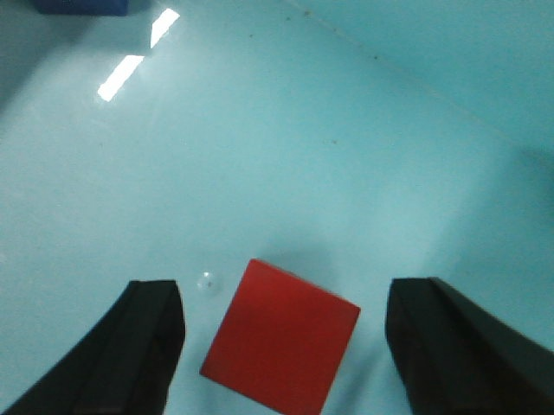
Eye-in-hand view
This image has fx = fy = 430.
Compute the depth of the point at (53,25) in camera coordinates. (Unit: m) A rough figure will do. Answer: 0.18 m, roughly.
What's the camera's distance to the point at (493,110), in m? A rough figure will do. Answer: Depth: 0.17 m.
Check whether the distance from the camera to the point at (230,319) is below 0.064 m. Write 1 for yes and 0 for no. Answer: 0
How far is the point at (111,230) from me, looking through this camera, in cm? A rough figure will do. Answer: Maybe 17 cm.
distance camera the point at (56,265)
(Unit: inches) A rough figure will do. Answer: Its depth is about 7 in.
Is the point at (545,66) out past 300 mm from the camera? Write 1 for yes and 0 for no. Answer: 0
